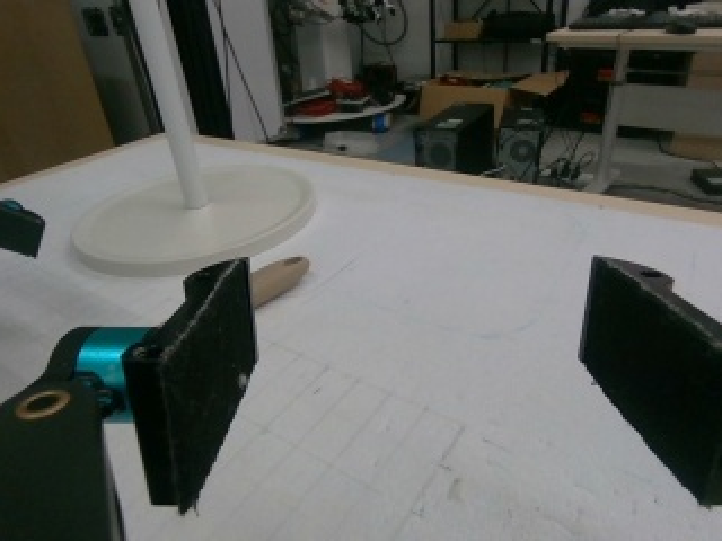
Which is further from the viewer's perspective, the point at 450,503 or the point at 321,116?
the point at 321,116

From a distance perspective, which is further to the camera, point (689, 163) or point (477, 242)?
point (689, 163)

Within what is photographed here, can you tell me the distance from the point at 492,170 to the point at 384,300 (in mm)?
1584

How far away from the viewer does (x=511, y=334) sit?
0.266 m

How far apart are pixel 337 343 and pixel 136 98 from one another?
226.9cm

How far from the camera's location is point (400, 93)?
330.1 centimetres

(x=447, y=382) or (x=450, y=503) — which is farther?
(x=447, y=382)

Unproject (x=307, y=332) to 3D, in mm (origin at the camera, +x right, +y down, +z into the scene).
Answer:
(-31, 36, 284)

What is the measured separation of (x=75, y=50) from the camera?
1720 millimetres

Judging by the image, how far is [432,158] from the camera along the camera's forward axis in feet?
5.686

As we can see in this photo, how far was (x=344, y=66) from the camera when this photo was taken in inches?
125.02

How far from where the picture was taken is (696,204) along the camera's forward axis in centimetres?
175.5

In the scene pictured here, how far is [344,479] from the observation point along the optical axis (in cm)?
19.8

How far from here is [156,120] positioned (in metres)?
2.146

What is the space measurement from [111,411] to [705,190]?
2.232 m

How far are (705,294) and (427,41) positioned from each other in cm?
336.0

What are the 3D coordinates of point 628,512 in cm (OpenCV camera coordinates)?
(9.7, 8.8, 17.6)

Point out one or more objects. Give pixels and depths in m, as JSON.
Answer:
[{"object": "stand", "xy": [186, 213], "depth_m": 0.425}]
